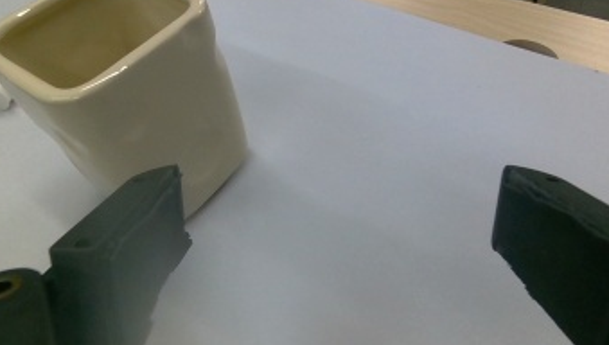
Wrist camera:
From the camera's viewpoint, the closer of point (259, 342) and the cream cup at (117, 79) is the cream cup at (117, 79).
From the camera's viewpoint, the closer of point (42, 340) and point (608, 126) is point (42, 340).
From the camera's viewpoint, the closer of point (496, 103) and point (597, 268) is point (597, 268).
